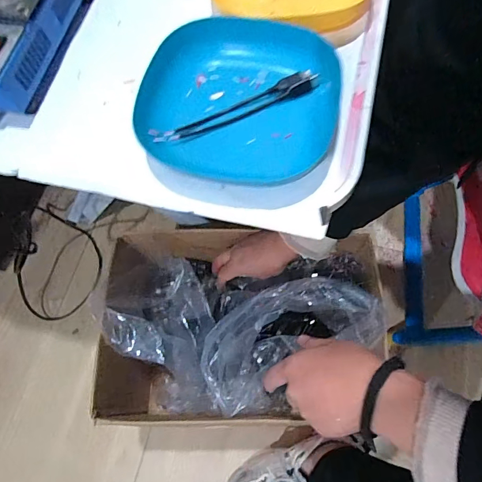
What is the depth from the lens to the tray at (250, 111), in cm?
29.5
